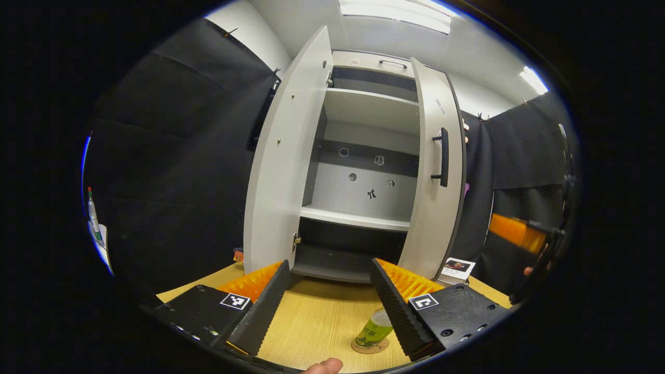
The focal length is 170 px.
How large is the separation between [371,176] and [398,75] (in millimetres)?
497

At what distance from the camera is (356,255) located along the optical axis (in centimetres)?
63.4

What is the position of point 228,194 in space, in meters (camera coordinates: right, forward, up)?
(-0.649, 0.865, -0.030)

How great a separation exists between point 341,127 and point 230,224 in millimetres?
920

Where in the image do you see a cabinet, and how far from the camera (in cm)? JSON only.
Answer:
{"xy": [363, 156], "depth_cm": 70.3}

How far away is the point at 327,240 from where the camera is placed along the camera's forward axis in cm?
70.3

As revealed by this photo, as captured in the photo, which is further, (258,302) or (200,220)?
(200,220)

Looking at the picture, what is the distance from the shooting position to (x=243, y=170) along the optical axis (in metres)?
0.993

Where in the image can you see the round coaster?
(369, 346)

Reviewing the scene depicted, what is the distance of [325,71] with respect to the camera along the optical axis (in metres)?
0.366

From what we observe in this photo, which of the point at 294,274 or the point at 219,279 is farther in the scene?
the point at 294,274

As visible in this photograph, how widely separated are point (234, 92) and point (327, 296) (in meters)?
1.201

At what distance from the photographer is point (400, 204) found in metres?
0.711

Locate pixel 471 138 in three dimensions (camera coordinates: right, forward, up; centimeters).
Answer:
(94.8, 83.1, 40.8)

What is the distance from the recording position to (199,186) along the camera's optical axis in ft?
2.072

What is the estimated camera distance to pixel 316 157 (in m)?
0.621

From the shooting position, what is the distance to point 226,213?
2.822 feet

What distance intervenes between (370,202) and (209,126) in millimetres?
892

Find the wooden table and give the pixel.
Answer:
(322,317)

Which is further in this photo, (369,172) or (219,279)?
(369,172)
